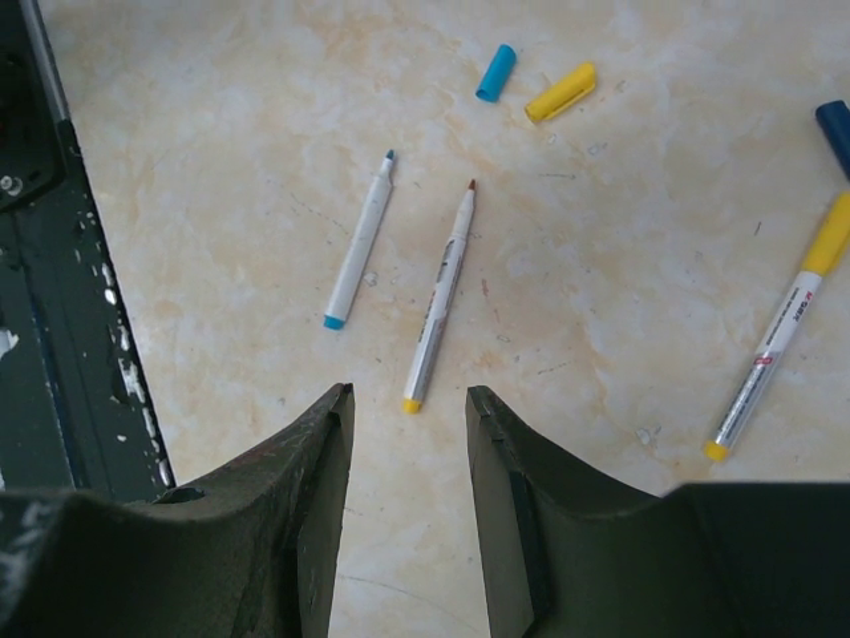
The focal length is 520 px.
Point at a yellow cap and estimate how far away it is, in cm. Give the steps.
Pixel: (579, 83)
Edges: (531, 119), (594, 72)
Size in pixels = sqrt((594 - 531)**2 + (119 - 72)**2) = 79 px
True size ~ 4.1 cm
Depth = focal length * true size / size in pixels = 520 * 4.1 / 79 = 27.0 cm
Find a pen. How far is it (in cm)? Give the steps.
Pixel: (453, 258)
Edges: (409, 413), (474, 181)
Size in pixels = sqrt((474 - 409)**2 + (413 - 181)**2) = 241 px
True size ~ 13.5 cm
Depth = focal length * true size / size in pixels = 520 * 13.5 / 241 = 29.1 cm
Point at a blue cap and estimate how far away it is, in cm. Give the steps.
Pixel: (494, 80)
Edges: (484, 99), (511, 47)
Size in pixels = sqrt((511 - 484)**2 + (99 - 47)**2) = 59 px
True size ~ 3.3 cm
Depth = focal length * true size / size in pixels = 520 * 3.3 / 59 = 29.1 cm
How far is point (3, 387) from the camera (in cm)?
35.5
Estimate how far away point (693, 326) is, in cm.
26.2
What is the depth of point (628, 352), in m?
0.268
